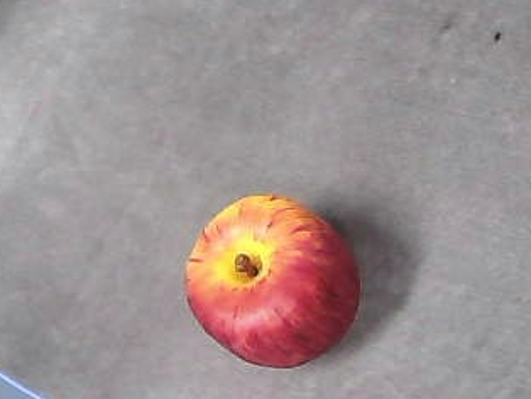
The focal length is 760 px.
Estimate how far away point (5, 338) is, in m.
0.43
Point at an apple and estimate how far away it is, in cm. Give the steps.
Position in the image: (273, 281)
Endpoints: (199, 233), (347, 331)
Apparent size = √((347 − 199)² + (331 − 233)²) = 178 px
Actual size ≈ 7.4 cm
Depth = focal length × actual size / apparent size = 760 × 7.4 / 178 = 31.6 cm
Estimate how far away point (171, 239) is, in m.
0.40
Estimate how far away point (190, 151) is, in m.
0.41
